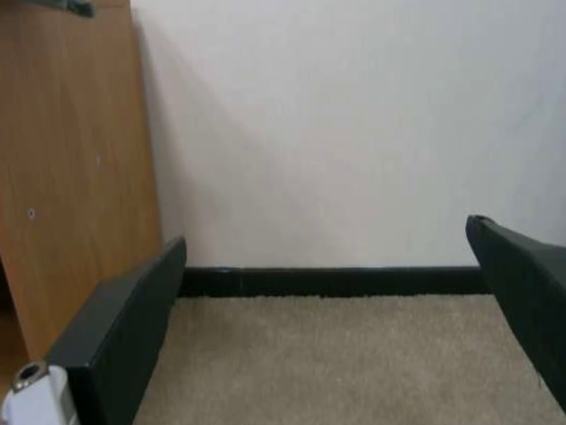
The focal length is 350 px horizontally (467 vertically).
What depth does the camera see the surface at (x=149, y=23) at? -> 0.576 m
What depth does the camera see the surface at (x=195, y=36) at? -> 0.580 m
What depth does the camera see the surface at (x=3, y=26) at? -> 0.319 m
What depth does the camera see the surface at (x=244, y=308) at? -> 0.712 m
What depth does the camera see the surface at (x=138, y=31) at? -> 0.580 m
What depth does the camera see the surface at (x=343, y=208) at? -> 0.673 m
